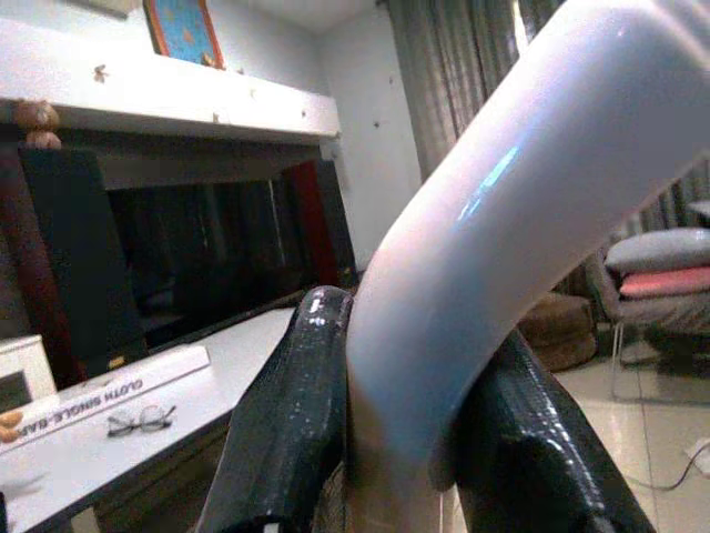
pixel (31, 440) depth: 37.0 inches
distance between pixel (412, 385) and pixel (31, 440): 45.7 inches
depth reading for pixel (412, 385): 2.4 inches
sensor-to-pixel (533, 49) distance: 2.6 inches
nearer to lens (pixel (125, 393) / pixel (501, 395)): pixel (501, 395)
